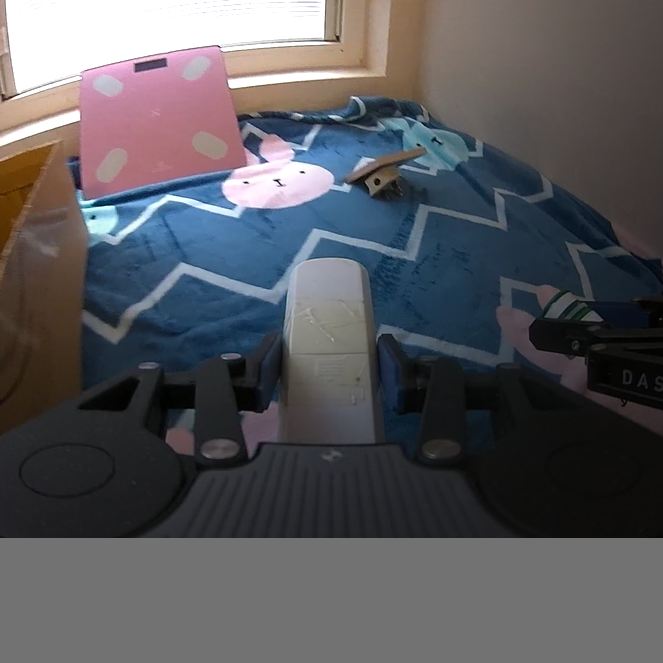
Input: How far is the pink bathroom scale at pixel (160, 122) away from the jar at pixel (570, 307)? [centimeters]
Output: around 57.6 cm
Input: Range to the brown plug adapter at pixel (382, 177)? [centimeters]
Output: around 46.5 cm
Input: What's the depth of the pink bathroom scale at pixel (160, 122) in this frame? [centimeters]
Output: around 51.2 cm
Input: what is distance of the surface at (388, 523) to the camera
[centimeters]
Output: around 4.6 cm
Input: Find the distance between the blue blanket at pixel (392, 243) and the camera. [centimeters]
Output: around 41.0 cm
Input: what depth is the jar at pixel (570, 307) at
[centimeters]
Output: around 18.8 cm
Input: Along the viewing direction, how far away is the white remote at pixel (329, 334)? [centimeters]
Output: around 14.9 cm
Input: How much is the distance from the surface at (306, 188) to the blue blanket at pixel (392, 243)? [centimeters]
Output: around 15.4 cm
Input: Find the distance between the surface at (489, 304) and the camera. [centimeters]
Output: around 34.1 cm
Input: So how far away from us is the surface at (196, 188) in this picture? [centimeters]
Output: around 48.6 cm
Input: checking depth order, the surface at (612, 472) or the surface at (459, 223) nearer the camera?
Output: the surface at (612, 472)
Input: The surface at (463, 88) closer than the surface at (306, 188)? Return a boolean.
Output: false
